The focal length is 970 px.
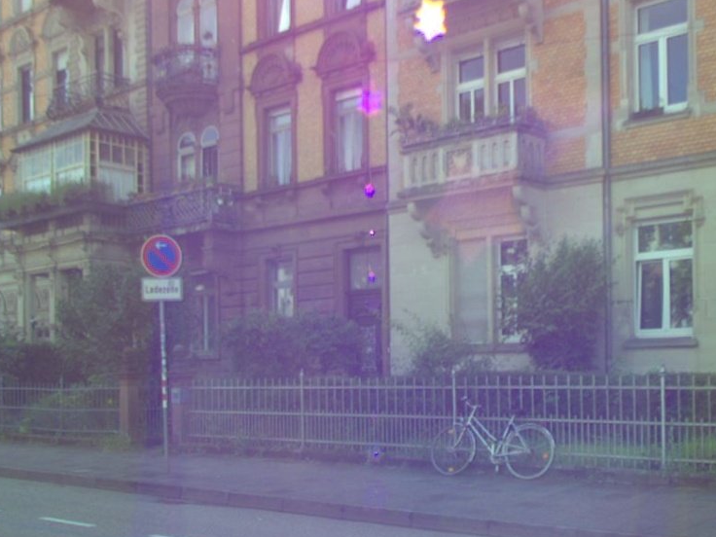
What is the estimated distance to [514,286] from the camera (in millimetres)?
18497

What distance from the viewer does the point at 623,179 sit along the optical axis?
1820 centimetres

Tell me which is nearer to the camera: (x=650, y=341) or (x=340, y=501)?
(x=340, y=501)

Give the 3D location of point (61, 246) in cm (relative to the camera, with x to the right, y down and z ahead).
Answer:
(-828, -56, 2732)

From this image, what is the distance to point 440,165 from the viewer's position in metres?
19.9

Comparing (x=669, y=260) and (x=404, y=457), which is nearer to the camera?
(x=404, y=457)

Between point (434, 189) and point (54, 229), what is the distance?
1294cm

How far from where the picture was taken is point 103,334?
1889cm

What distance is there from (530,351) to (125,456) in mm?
7751

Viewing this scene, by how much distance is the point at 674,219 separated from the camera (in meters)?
17.7

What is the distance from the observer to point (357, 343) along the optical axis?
18.8 m

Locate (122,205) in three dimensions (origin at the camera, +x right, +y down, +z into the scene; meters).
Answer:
(-6.65, -1.68, 27.68)

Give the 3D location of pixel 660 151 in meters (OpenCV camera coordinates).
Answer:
(5.49, -2.04, 17.89)

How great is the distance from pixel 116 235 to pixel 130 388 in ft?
32.7

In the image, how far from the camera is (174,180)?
90.5 feet

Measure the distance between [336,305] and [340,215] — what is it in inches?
81.6

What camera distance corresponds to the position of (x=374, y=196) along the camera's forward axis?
22503mm

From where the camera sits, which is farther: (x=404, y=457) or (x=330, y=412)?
(x=330, y=412)

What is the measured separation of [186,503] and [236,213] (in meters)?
13.6

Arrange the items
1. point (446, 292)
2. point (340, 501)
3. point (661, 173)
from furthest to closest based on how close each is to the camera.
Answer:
point (446, 292)
point (661, 173)
point (340, 501)

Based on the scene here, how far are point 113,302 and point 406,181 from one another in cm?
684

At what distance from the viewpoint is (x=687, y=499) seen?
10.5m

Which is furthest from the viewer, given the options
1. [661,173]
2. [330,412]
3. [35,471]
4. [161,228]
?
[161,228]
